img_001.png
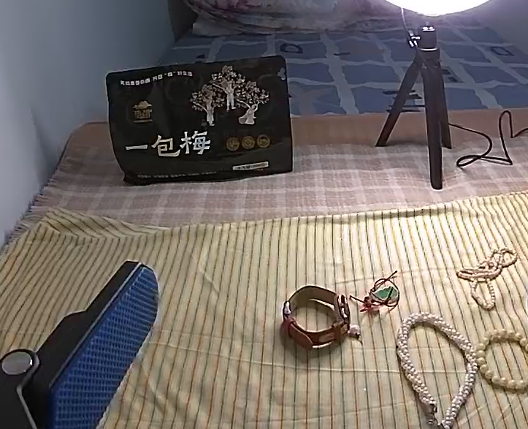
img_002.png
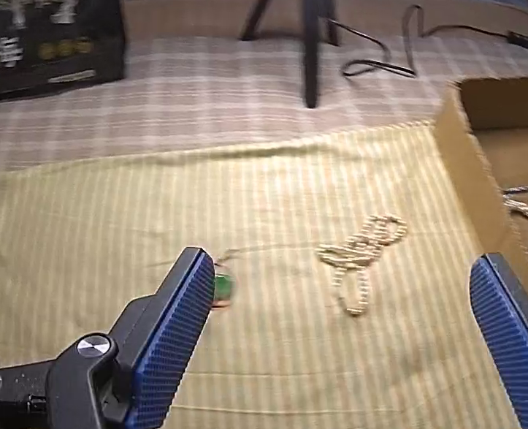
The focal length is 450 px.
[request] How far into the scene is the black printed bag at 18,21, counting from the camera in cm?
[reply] 35.4 cm.
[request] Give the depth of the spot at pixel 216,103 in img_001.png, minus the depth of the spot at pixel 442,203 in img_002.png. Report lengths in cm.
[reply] 19.0 cm.
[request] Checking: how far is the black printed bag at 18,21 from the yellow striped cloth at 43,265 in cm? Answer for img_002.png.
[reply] 22.9 cm.
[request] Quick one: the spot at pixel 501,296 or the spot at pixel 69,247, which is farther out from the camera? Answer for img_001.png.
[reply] The spot at pixel 69,247.
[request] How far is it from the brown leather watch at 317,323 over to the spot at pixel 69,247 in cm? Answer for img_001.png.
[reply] 28.8 cm.
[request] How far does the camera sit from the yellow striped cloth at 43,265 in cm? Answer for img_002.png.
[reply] 30.9 cm.
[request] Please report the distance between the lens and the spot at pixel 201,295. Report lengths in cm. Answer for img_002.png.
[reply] 11.4 cm.
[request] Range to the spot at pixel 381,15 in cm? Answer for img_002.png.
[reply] 52.3 cm.
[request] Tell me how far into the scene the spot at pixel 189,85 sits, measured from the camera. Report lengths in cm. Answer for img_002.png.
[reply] 42.6 cm.
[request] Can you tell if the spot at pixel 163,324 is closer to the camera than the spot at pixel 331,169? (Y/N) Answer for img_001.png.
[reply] Y.
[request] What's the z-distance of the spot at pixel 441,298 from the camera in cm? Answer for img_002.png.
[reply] 30.9 cm.
